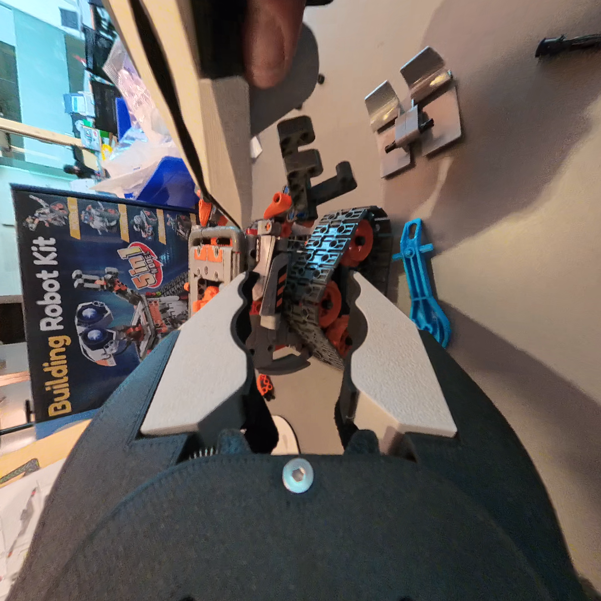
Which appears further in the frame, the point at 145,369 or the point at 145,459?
the point at 145,369

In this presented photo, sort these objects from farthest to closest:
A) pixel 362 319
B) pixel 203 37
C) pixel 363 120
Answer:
pixel 363 120 → pixel 362 319 → pixel 203 37

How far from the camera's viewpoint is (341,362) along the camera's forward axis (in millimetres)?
180

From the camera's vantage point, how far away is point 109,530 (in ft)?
0.14

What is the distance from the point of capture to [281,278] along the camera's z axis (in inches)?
6.02

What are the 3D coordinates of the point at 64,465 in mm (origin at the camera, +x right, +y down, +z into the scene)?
(-50, 35, 54)

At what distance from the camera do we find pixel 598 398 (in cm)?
12.5

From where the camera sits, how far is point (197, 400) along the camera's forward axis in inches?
2.65

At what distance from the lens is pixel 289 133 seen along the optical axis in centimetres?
9.8

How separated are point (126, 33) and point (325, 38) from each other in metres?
0.22

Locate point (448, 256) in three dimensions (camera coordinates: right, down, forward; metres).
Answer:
(0.100, -0.030, 0.170)

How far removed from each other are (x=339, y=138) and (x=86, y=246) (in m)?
0.31

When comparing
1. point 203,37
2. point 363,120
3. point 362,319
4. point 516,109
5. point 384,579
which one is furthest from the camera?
point 363,120

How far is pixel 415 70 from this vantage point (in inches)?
6.33

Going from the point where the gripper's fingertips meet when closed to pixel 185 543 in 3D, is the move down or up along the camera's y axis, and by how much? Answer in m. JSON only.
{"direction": "down", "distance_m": 0.055}

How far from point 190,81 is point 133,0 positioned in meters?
0.04

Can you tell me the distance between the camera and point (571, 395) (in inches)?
5.19

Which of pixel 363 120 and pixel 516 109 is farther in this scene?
pixel 363 120

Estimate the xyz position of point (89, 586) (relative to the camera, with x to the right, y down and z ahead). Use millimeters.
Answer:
(-31, 42, 37)

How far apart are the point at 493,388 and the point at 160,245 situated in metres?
0.39

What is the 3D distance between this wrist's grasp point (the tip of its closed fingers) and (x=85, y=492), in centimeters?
12.3

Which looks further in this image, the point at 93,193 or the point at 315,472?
the point at 93,193

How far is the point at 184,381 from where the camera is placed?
0.07m

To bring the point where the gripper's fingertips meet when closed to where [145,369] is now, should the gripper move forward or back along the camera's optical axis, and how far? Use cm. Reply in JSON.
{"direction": "back", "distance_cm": 7.5}

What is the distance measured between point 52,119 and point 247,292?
6.87 m

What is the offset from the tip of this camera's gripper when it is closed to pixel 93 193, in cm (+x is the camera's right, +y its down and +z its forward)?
(-24.9, -11.3, 15.1)

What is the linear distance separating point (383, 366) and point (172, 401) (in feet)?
0.20
